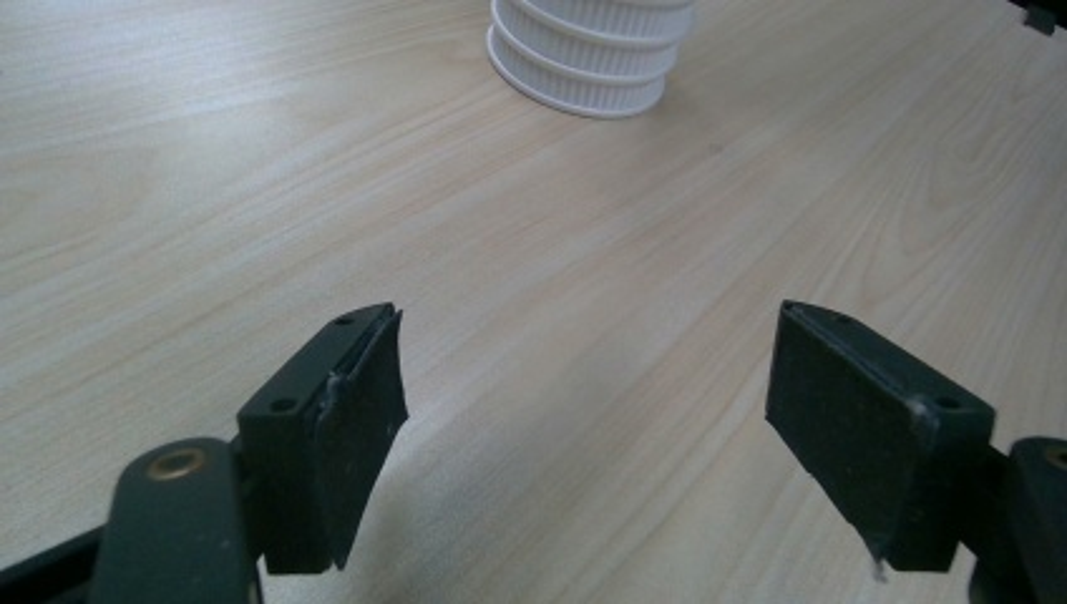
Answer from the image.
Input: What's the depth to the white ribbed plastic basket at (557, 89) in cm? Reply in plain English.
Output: The white ribbed plastic basket at (557, 89) has a depth from the camera of 20.5 cm.
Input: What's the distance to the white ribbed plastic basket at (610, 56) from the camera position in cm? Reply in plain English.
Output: From the lens, the white ribbed plastic basket at (610, 56) is about 19.4 cm away.
